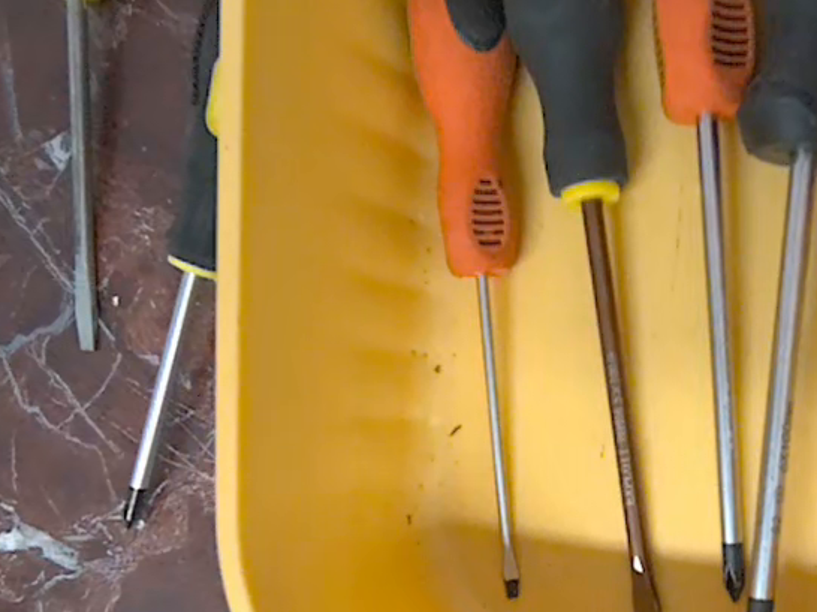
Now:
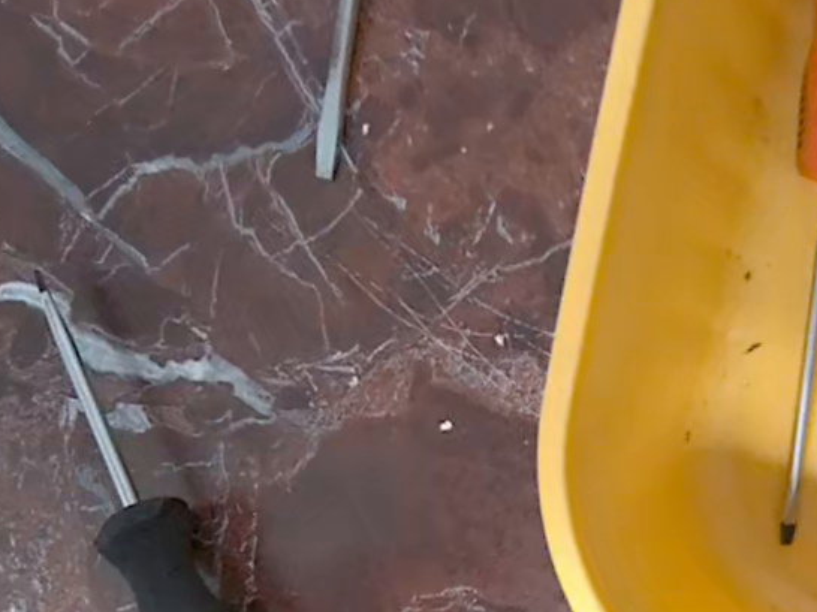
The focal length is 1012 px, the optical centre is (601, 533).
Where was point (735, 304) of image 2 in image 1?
[430, 395]
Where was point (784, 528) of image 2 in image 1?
[509, 584]
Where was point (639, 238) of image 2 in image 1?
[284, 363]
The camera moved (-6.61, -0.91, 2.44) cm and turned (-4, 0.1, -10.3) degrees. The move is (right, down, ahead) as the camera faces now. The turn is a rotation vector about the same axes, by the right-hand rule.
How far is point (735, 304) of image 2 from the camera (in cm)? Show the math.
Match in image 1: (430, 395)
Lens distortion: small, but non-square pixels can throw off triangulation
Depth by eye ≈ 22.9 cm
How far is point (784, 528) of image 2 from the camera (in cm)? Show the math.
Match in image 1: (509, 584)
Lens distortion: small
Without the rotation = (509, 584) rotated by (4, -0.1, 10.3) degrees = (506, 496)
Disparity in x = 506 − 784 = -278 px
Pixels from centre = 506 − 601 = -95 px
Depth = (focal length × move right − pixels from centre × move ahead) ÷ disparity = (1012 × (-6.61) − (-95) × 2.44) ÷ (-278) = (-6689.32 − (-231.8)) ÷ (-278) = -6457.52 ÷ (-278) = 23.2 cm
